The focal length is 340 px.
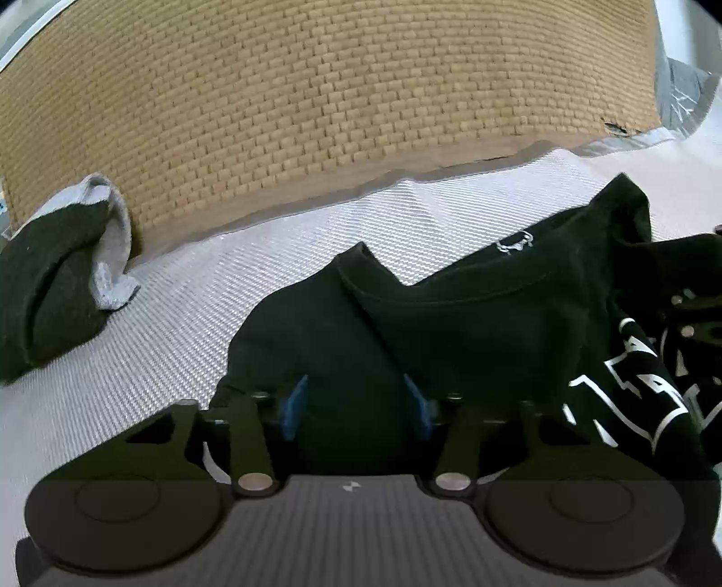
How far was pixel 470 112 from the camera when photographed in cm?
29.2

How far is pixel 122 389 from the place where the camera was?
17.0 centimetres

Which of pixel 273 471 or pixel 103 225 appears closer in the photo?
pixel 273 471

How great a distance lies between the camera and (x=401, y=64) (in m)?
0.270

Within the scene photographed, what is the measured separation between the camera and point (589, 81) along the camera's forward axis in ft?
0.894

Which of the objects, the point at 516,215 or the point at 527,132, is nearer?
the point at 516,215

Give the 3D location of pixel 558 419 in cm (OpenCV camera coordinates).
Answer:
(5.5, 3.2, 7.6)

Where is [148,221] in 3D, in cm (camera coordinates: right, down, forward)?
(-23.3, -9.0, 31.6)

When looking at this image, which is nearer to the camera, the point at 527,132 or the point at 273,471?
the point at 273,471

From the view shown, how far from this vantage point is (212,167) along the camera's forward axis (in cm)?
30.0

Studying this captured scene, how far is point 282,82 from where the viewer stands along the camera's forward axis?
0.888 ft

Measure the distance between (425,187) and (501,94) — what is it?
160mm

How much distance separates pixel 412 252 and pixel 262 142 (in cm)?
20.0

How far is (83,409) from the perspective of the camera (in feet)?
0.525

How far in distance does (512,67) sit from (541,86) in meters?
0.041

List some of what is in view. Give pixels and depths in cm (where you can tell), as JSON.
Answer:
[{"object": "rolled dark-and-grey garment", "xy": [59, 280]}, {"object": "black T-shirt", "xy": [474, 316]}, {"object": "tan wicker panel", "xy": [315, 113], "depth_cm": 28.7}, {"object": "white woven desk", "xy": [189, 316], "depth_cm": 21.0}]

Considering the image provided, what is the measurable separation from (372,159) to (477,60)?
0.541 feet

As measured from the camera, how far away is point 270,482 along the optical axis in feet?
0.190
